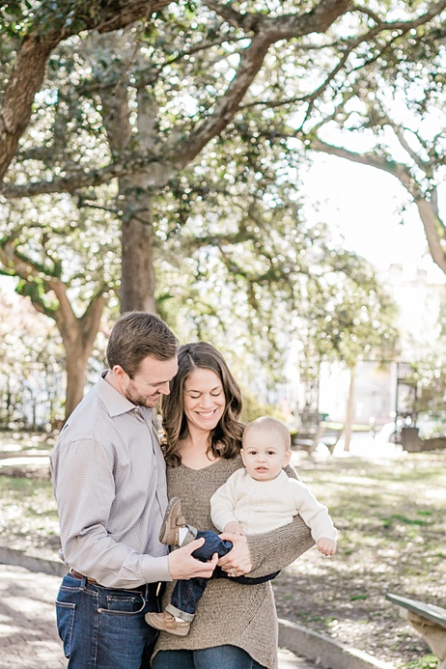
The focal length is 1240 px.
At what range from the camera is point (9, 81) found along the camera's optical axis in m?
9.70

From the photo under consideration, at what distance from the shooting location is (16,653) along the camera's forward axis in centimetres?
819

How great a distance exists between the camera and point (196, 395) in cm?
401

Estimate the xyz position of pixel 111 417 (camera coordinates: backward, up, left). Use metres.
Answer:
(-3.89, -0.26, 0.35)

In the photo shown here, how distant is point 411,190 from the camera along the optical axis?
46.5ft

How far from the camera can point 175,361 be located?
3.95m

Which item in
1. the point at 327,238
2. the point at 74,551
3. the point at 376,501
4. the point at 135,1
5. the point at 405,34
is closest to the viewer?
the point at 74,551

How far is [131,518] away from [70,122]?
11.0m

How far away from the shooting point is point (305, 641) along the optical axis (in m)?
9.04

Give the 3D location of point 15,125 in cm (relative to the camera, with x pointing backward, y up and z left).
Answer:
(-978, 163, 162)

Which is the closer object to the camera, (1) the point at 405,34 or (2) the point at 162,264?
(1) the point at 405,34

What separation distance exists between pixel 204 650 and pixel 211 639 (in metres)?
0.04

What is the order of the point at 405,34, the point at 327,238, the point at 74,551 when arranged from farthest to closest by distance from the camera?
the point at 327,238 → the point at 405,34 → the point at 74,551

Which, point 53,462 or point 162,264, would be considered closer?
point 53,462

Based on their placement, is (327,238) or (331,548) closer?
(331,548)

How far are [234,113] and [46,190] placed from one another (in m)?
2.36

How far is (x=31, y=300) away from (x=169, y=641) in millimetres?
21437

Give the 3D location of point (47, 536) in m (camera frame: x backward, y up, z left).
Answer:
(-13.68, -2.25, 1.96)

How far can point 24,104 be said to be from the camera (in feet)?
31.7

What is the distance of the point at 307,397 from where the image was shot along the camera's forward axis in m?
36.9

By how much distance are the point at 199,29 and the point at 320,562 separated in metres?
5.56

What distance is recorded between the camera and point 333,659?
8.58m

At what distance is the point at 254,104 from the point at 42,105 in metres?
2.72
